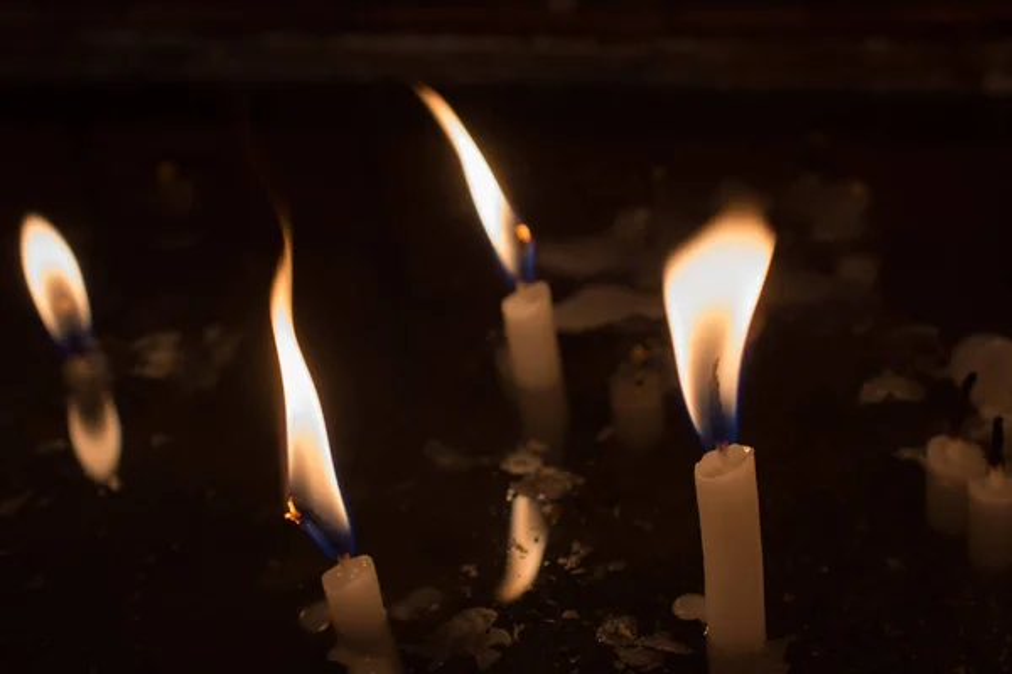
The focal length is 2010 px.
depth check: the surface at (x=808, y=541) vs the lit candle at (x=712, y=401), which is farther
the surface at (x=808, y=541)

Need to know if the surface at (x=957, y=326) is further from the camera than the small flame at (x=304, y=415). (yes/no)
Yes

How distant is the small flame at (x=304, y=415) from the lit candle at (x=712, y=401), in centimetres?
Roughly 8.3 centimetres.

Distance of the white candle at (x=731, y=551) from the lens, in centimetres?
36.6 centimetres, roughly.

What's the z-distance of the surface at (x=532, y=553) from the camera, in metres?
Maybe 0.426 metres.

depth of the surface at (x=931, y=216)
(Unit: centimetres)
About 52.1 centimetres.

